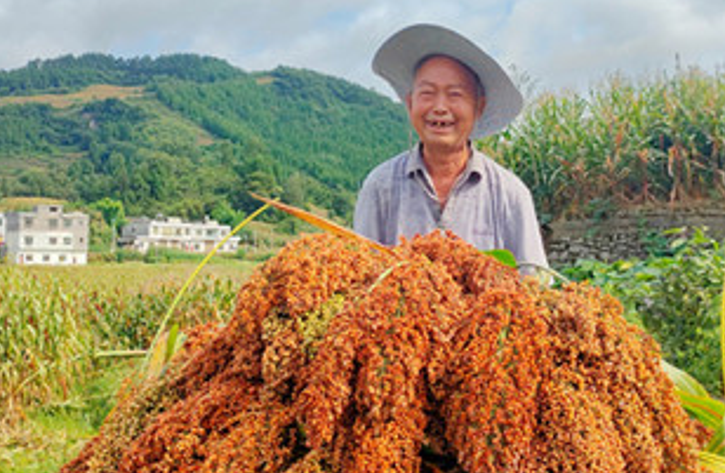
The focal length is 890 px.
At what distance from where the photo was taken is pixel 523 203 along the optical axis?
9.61 feet

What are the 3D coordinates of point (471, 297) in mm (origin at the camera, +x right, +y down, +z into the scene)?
(169, 95, 1364)

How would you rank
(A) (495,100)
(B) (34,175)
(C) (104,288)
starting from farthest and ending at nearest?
1. (B) (34,175)
2. (C) (104,288)
3. (A) (495,100)

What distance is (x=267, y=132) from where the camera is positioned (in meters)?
76.2

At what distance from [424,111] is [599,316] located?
186 cm

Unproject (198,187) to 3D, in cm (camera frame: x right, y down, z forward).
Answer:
(-995, -300, 5411)

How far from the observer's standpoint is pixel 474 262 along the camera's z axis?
1.44m

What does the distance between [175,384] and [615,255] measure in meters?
11.7

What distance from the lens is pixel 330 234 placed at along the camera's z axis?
1.53m

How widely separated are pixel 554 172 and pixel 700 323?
4.93m

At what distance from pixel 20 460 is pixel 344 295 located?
5629 millimetres

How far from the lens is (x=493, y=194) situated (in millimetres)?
2963

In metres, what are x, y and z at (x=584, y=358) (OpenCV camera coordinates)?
(0.31, 0.17, 1.21)

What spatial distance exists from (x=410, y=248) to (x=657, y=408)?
464 millimetres

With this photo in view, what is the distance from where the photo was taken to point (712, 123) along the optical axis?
12.2 m

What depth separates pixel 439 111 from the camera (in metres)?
3.00

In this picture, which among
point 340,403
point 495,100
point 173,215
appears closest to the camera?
point 340,403

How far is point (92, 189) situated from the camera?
65190mm

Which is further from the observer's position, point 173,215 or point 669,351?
point 173,215

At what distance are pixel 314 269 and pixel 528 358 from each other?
36cm

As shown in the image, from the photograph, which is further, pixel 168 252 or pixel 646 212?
pixel 168 252

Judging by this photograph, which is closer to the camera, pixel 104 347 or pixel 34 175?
pixel 104 347

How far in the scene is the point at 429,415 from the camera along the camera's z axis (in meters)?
1.26
